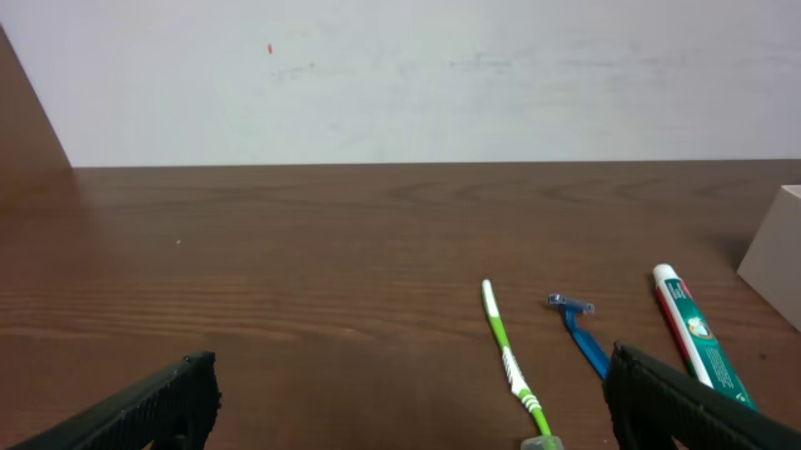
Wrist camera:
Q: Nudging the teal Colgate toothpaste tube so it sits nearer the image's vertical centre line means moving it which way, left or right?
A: left
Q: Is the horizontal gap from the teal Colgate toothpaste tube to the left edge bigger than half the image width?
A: yes
